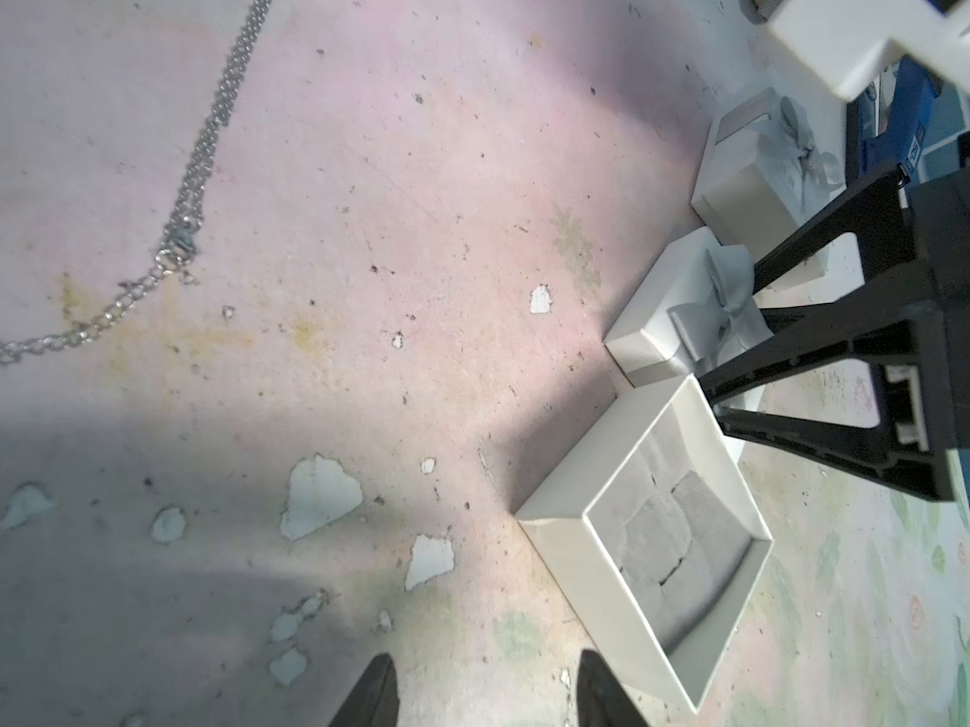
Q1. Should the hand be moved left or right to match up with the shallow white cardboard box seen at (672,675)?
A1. right

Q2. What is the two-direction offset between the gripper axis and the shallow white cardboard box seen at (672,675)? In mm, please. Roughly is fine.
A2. 54 mm right, then 32 mm down

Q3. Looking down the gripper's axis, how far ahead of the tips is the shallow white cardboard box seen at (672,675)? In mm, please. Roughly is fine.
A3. roughly 17 mm

